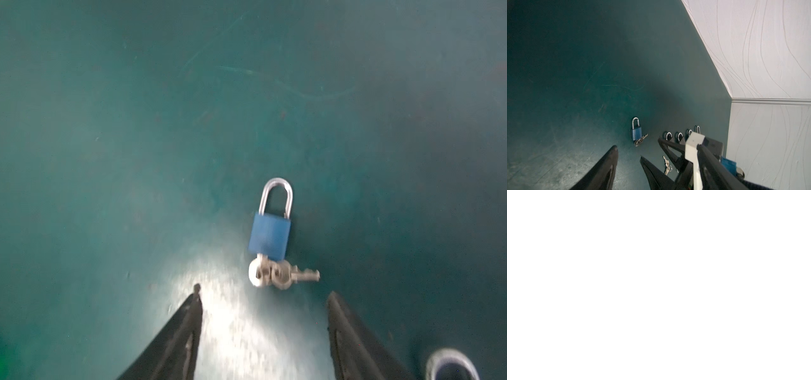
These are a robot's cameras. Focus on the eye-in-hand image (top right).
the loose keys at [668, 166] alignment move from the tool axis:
right 3.8 centimeters / down 26.2 centimeters
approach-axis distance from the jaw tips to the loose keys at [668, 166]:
13.9 centimeters
